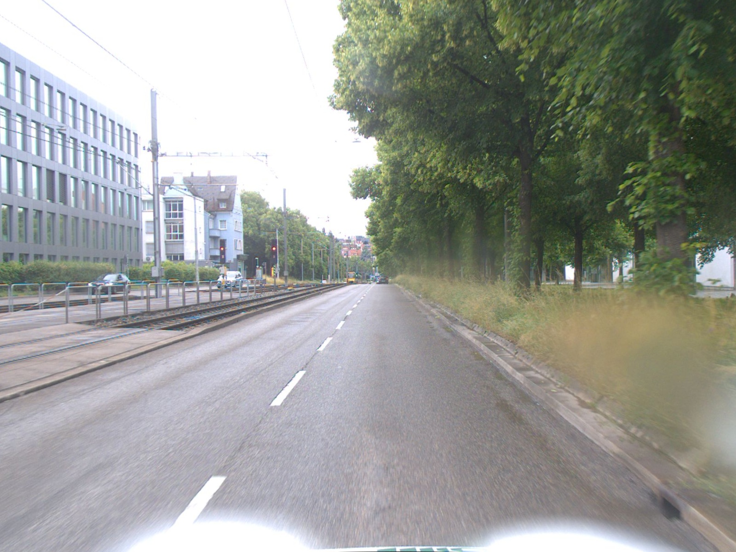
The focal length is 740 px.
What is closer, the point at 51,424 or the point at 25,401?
the point at 51,424

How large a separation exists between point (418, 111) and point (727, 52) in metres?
14.3

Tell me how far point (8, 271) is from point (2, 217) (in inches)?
448

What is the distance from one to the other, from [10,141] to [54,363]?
53.4m

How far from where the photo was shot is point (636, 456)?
570 centimetres

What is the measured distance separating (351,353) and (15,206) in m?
52.8

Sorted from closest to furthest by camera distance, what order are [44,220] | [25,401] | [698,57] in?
[698,57]
[25,401]
[44,220]

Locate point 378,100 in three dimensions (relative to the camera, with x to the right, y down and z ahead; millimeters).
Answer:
(242, -3820, 16939)

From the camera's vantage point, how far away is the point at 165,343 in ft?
50.6

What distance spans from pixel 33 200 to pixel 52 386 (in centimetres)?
5738

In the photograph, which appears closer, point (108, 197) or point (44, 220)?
point (44, 220)

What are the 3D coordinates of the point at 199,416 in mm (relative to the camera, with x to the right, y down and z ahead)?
(-1737, 1378, 7761)

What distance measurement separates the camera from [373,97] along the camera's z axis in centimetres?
1683

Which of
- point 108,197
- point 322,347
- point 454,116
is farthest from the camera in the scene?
point 108,197

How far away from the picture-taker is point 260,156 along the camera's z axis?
40.0m

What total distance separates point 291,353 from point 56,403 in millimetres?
5695

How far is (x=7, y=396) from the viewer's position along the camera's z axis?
28.7ft

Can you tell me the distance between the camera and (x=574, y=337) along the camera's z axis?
28.2ft

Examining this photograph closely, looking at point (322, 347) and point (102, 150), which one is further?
point (102, 150)

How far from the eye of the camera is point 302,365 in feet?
39.7

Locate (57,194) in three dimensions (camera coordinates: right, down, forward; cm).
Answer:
(-2726, -686, 6642)

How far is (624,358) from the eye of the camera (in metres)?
6.88

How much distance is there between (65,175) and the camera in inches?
2692
